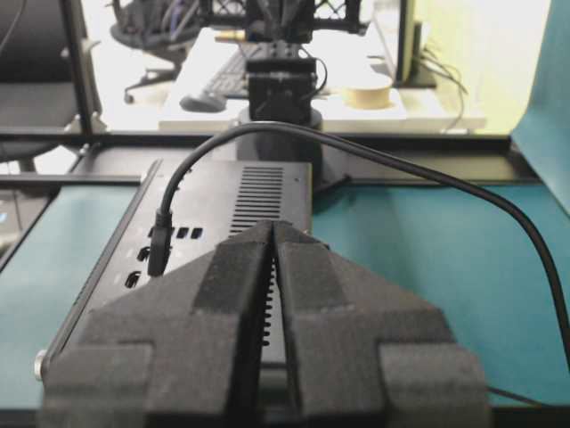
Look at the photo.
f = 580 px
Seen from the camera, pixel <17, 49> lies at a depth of 201.4 centimetres.
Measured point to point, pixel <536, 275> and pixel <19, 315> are 52.6 centimetres apart.
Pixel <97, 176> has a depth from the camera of 78.7 centimetres.
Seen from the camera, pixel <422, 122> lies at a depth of 100.4 centimetres.
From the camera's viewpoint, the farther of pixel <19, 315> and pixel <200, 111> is pixel <200, 111>.
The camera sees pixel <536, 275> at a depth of 61.1 centimetres.
